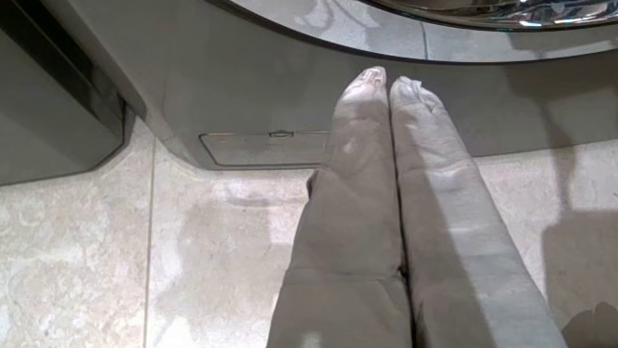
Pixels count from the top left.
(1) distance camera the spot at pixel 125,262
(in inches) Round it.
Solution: 28in
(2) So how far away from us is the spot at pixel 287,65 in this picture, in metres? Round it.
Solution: 0.44m
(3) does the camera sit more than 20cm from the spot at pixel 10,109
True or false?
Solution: True
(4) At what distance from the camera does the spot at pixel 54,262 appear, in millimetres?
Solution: 717mm
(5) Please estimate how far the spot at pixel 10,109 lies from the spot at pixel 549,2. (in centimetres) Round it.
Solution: 44cm
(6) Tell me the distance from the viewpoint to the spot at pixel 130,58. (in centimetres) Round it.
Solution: 43cm
